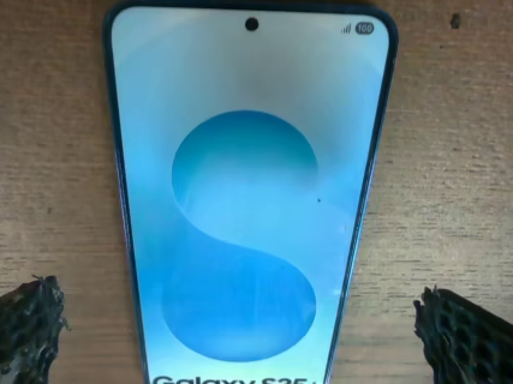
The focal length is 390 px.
**Question:** to point at the phone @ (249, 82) how must the gripper move in left right and up down
Round it.
**Answer:** 0 cm right, then 5 cm up

**Question:** remaining fingertip advance to the phone? Round it.
**Answer:** ~3 cm

